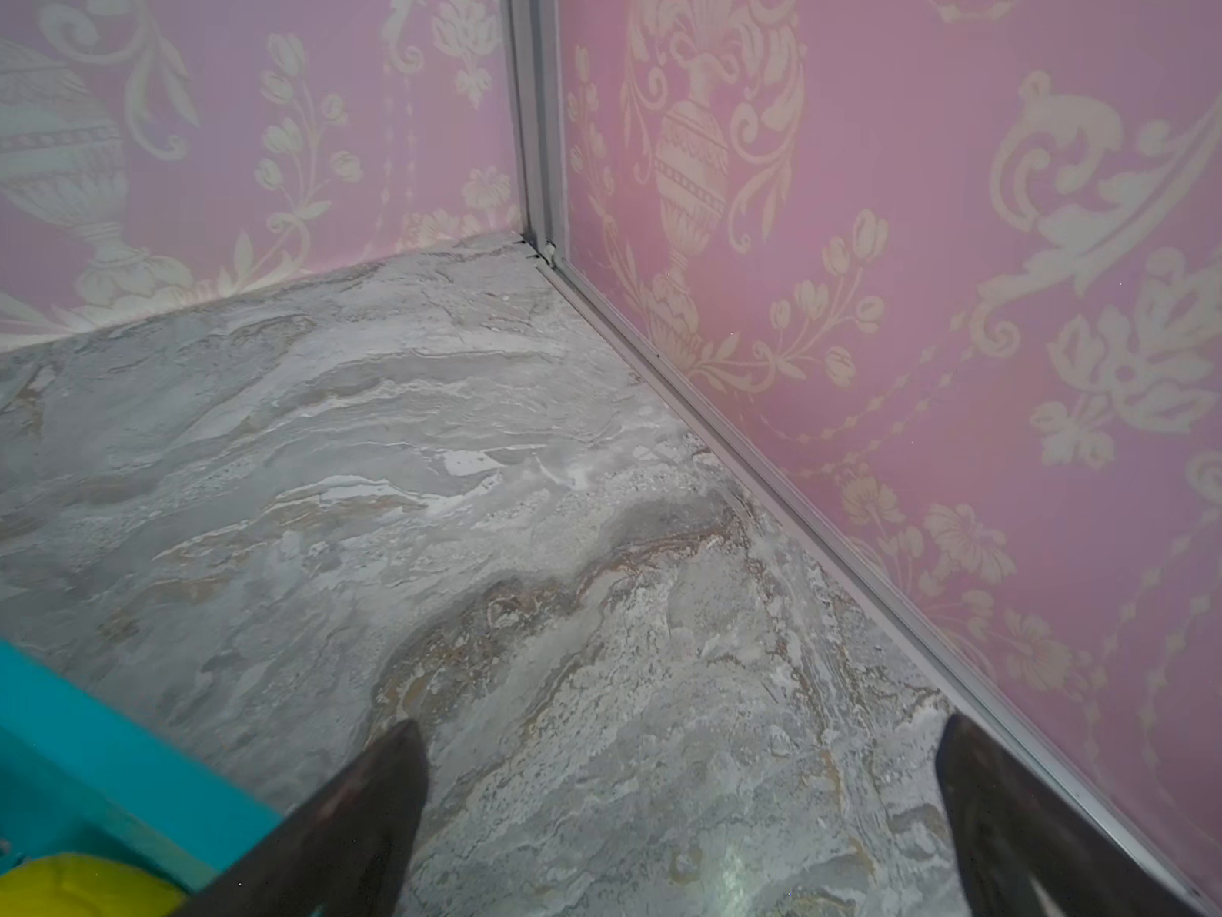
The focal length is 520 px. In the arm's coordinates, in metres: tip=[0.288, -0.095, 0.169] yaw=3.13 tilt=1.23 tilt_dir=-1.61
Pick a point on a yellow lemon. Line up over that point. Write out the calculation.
Yellow lemon: pixel (69, 887)
Spot straight below the gripper: (638, 873)
Offset right in the picture ≈ -0.174 m
Offset up in the picture ≈ -0.008 m
Picture right, in the arm's axes = (cos(yaw), sin(yaw)) = (cos(3.13), sin(3.13)) = (-1.000, 0.012)
Picture up, in the arm's axes = (-sin(yaw), cos(yaw)) = (-0.012, -1.000)
Move = offset right × picture right + offset up × picture up = -0.174 × (-1.000, 0.012) + (-0.008) × (-0.012, -1.000) = (0.174, 0.006) m
Goal = tip + move = (0.288, -0.095) + (0.174, 0.006) = (0.462, -0.089) m
Distance to move = √(0.174² + 0.006²) = 0.174 m
Lined up before the move (within 0.02 m)? 0.174 ≥ 0.02, so no
